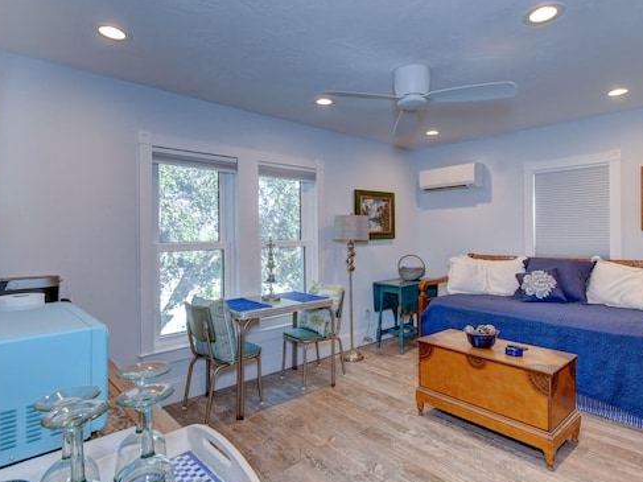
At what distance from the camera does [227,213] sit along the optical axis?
3.54 metres

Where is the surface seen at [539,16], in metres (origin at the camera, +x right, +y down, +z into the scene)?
(1.09, -1.13, 1.89)

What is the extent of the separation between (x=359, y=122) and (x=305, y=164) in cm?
67

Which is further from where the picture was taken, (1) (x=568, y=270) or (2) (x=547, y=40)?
(1) (x=568, y=270)

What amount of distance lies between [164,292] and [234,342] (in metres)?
0.84

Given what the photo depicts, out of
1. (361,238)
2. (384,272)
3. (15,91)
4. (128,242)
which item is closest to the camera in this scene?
(15,91)

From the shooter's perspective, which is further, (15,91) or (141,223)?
(141,223)

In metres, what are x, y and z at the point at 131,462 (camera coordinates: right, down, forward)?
(-0.34, 0.39, 0.73)

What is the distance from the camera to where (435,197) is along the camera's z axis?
16.0 feet

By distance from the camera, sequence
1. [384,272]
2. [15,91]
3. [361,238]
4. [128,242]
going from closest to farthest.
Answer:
1. [15,91]
2. [128,242]
3. [361,238]
4. [384,272]

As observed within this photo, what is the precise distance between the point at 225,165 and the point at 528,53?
241 centimetres

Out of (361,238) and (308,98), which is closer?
(308,98)

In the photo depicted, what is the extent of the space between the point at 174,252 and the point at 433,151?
327 centimetres

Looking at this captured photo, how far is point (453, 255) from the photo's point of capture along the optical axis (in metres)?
4.69

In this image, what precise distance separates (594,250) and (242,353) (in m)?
3.32

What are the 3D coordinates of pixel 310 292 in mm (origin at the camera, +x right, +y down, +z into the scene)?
(-91, 491, 3802)

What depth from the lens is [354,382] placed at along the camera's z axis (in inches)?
135

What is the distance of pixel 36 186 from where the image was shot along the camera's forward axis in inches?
102

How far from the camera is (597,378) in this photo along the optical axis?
103 inches

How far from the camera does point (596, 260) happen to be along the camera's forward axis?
341 cm

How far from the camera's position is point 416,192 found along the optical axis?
16.7 feet

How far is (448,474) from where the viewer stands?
2125 mm

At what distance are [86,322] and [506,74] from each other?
278 centimetres
